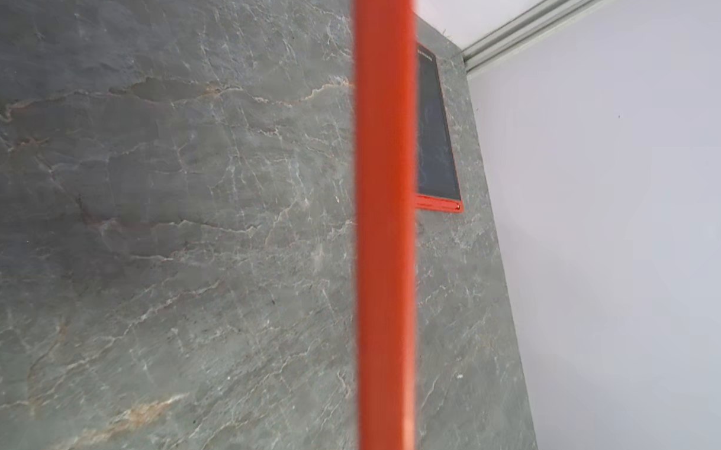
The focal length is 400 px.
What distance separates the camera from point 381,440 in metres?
0.052

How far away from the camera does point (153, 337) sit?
23.4 centimetres

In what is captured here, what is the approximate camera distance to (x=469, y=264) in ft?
1.767

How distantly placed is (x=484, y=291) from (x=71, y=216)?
1.572ft

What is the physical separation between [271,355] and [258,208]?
0.104 meters

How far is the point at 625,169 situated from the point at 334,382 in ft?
1.726

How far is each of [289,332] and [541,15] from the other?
624 mm

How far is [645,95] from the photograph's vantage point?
569mm

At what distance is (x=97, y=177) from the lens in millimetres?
235

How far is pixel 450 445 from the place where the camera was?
416 millimetres

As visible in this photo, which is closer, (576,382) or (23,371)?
(23,371)

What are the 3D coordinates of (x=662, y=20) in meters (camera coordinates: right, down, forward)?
(0.420, -0.266, 0.559)

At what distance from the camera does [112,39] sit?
0.854ft

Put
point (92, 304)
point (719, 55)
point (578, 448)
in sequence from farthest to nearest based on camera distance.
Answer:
point (578, 448) → point (719, 55) → point (92, 304)

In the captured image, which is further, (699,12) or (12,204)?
(699,12)

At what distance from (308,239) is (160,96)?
0.143 metres

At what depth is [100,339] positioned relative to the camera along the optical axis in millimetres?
215

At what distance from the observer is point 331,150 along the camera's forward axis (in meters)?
0.385

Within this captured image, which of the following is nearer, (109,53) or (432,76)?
(109,53)

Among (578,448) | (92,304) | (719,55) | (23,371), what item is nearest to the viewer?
(23,371)

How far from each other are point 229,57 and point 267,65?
0.037 meters

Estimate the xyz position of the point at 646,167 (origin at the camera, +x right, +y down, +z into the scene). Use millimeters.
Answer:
(411, -77, 565)

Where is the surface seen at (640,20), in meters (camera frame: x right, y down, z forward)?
(0.401, -0.273, 0.576)
